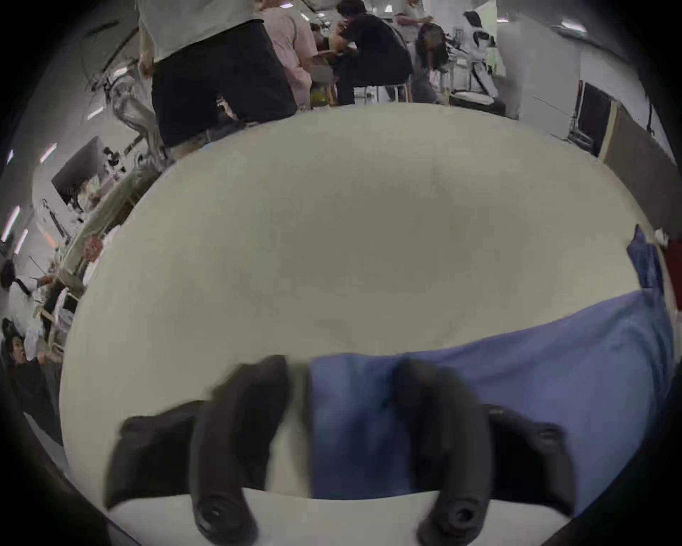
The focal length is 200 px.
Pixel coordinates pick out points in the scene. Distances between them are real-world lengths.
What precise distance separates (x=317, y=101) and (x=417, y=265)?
163.0 centimetres

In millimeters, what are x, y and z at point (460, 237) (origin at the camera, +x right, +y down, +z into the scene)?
(97, -29, 146)

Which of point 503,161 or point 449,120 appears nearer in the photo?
point 503,161

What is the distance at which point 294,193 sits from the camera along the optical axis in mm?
208

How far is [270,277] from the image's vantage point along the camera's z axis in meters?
0.149

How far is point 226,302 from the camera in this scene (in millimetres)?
142

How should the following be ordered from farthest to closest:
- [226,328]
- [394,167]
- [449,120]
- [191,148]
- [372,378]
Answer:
[191,148] > [449,120] > [394,167] > [226,328] > [372,378]

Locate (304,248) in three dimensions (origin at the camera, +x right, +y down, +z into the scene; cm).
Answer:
(-3.0, -2.1, 16.1)

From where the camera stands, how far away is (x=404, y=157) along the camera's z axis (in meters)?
0.225

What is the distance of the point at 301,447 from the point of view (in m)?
0.082

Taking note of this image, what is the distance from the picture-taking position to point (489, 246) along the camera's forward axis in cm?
13.7

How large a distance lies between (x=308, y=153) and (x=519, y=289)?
0.309m

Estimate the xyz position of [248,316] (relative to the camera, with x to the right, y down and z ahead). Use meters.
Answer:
(-0.067, 0.030, 0.133)

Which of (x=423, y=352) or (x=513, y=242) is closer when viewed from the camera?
(x=423, y=352)

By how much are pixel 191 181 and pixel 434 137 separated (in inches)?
18.71

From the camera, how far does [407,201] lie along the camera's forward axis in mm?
176

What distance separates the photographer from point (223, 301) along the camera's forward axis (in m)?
0.143

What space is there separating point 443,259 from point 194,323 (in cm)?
20.3

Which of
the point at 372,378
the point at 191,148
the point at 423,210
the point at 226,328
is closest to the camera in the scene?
the point at 372,378

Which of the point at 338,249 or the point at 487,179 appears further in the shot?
the point at 487,179

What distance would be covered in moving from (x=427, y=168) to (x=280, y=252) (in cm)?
19.1

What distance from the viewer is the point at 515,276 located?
120mm

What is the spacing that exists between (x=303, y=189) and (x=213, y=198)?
149 millimetres
